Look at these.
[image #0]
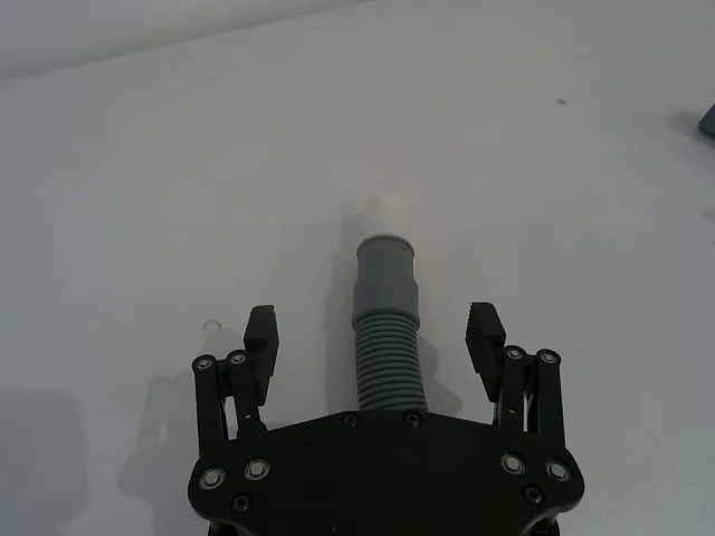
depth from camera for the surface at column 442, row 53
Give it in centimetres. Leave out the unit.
34.6
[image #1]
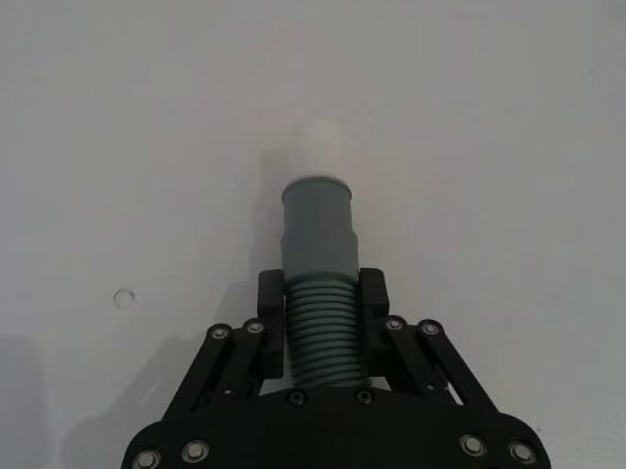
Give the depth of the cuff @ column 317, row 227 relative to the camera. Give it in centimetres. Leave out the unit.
17.2
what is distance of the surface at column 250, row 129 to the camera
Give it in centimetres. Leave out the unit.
24.4
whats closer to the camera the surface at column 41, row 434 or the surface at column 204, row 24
surface at column 41, row 434
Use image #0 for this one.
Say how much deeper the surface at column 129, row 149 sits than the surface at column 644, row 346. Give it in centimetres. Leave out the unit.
6.9
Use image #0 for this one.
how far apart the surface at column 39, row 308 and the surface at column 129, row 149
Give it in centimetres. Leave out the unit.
11.8
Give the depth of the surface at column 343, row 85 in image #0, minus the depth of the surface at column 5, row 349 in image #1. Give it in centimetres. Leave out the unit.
12.8
